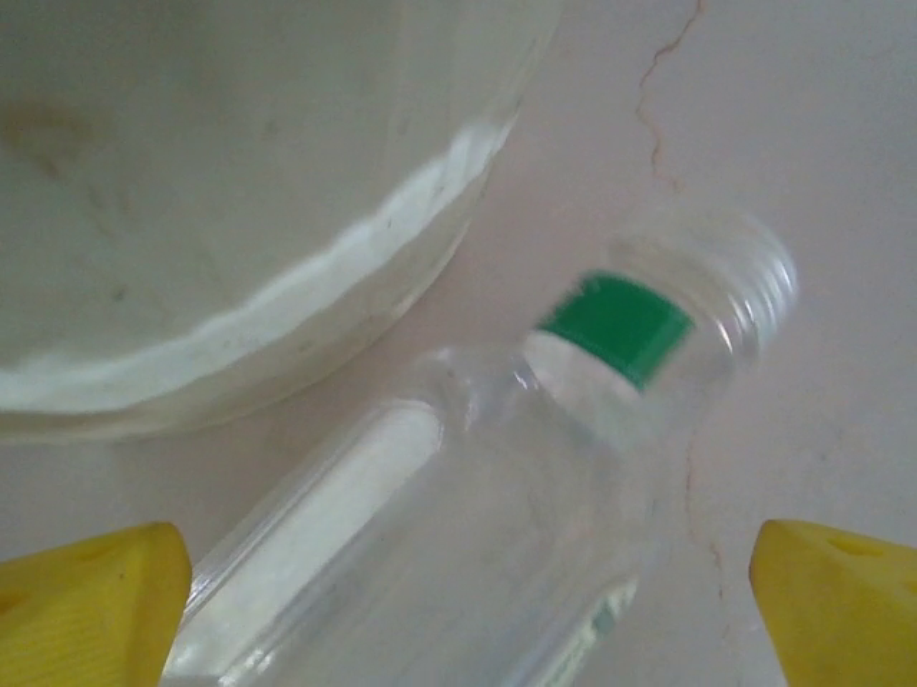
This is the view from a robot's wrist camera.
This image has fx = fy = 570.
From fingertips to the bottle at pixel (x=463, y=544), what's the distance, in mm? 55 millimetres, roughly.
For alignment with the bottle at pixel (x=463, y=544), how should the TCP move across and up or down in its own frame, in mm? The gripper should go 1 millimetre to the left and 38 millimetres down.
